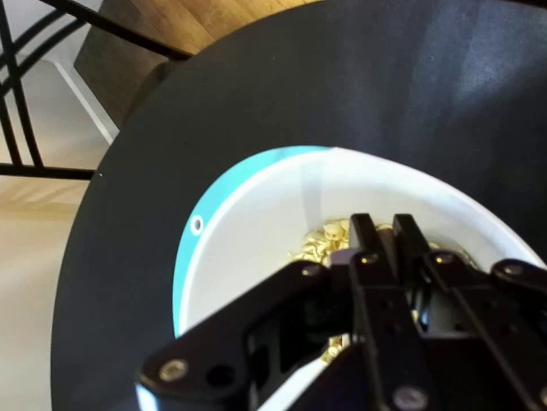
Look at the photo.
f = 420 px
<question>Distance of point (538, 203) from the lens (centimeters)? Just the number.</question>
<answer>33.4</answer>
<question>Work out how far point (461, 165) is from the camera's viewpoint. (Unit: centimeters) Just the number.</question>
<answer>37.0</answer>
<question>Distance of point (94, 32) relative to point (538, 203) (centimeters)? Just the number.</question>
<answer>219.1</answer>
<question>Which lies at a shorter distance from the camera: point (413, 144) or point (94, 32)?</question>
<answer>point (413, 144)</answer>
